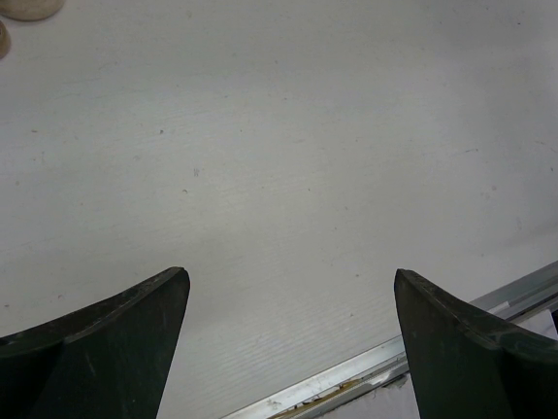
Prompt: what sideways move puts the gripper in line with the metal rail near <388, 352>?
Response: 3.4 inches to the right.

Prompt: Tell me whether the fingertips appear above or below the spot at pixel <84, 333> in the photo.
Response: Above.

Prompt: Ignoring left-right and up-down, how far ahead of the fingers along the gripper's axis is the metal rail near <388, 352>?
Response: 2.4 inches.

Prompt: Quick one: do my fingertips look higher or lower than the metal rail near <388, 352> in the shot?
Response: Higher.

